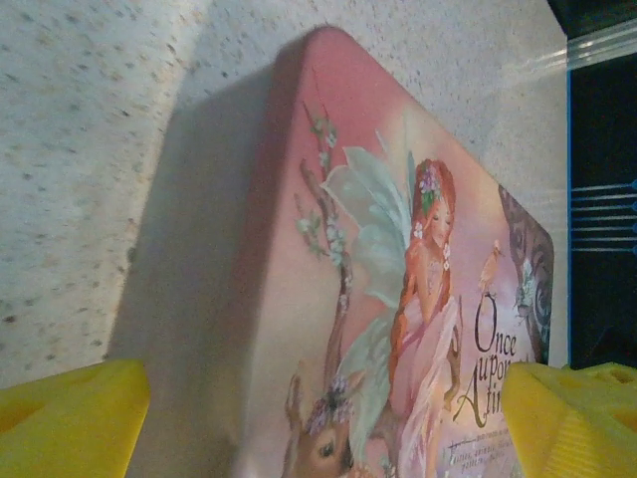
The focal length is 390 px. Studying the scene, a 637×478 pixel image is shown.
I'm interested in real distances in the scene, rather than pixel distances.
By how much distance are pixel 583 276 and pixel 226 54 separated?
2.461ft

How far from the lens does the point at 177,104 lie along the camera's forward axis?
16.2 centimetres

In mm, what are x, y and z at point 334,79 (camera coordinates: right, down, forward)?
(4, -43, 104)

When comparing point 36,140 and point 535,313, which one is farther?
point 535,313

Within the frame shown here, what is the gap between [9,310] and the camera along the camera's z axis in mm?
121

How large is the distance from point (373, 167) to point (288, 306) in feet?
0.17

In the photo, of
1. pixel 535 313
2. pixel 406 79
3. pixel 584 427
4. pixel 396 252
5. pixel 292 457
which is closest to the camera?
pixel 584 427

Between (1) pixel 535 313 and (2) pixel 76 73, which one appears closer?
(2) pixel 76 73

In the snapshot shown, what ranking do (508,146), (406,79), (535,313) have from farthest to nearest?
(508,146)
(406,79)
(535,313)

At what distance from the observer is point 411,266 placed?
0.13m

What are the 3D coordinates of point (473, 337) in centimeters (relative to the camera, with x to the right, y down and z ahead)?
(6.8, 4.3, 16.8)

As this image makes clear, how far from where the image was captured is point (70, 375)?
0.264 feet

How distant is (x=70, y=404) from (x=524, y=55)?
1.949 ft

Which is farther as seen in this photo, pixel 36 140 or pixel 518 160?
pixel 518 160

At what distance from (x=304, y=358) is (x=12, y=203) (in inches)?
4.17

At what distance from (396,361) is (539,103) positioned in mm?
564

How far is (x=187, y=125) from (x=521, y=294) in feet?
0.63

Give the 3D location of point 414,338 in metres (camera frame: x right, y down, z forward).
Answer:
(0.032, 0.034, 0.130)

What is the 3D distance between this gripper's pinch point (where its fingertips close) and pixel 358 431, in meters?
0.03

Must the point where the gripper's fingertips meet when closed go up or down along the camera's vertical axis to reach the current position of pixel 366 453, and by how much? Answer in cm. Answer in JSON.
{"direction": "down", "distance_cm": 2.8}

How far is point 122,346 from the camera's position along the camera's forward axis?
0.464 ft

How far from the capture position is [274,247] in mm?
88

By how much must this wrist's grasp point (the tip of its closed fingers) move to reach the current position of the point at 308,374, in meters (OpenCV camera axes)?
(-0.004, -0.001, 0.000)

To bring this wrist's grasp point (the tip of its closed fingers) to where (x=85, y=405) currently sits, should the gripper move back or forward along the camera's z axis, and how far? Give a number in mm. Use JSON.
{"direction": "back", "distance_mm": 22}

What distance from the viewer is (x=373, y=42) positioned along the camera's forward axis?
262 mm

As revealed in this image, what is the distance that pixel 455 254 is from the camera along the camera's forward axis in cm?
15.5

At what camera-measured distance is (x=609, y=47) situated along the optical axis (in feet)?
2.21
